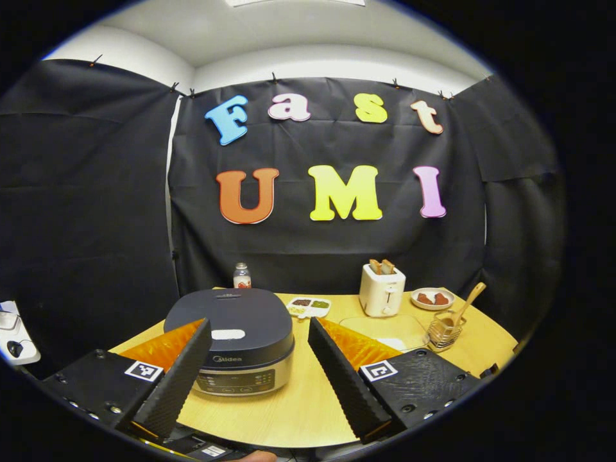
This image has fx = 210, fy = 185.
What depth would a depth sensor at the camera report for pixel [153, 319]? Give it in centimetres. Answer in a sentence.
It's about 75.1 cm away.
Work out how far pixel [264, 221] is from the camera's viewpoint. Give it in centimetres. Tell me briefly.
Close to 91.8 cm.
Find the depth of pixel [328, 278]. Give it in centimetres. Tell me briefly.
Roughly 92.3 cm from the viewpoint.
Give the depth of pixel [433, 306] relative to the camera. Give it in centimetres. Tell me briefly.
Approximately 60.0 cm.
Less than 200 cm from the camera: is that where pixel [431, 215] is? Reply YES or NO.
YES.
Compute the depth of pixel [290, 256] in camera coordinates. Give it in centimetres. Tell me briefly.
Somewhere near 92.0 cm.
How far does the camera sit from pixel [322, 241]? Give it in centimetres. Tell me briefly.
92.3 cm.
